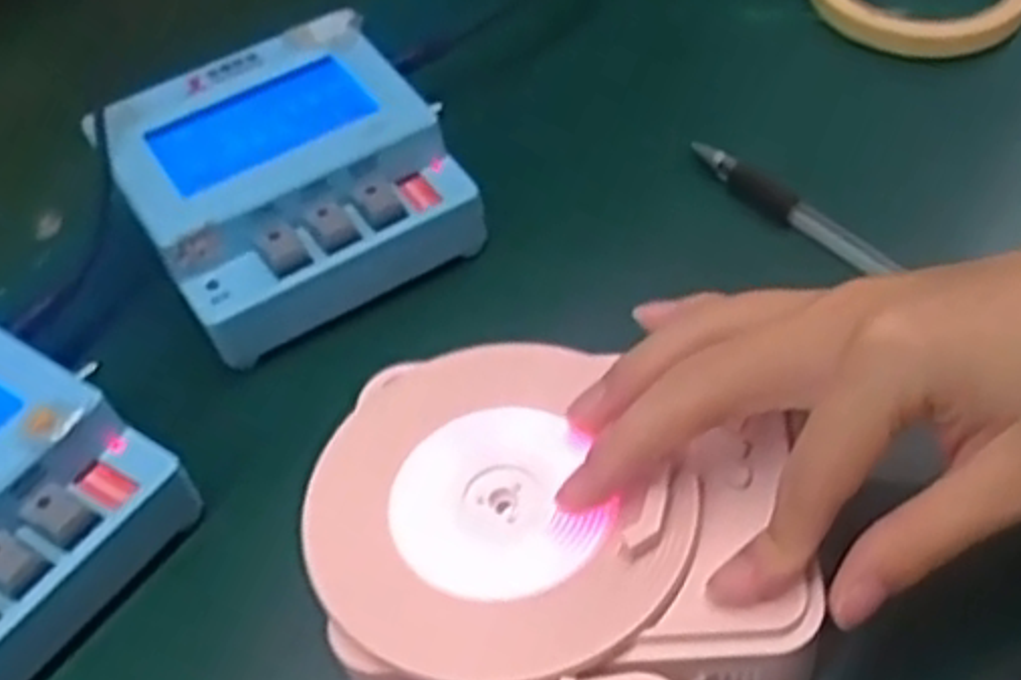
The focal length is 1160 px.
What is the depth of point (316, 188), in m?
0.383
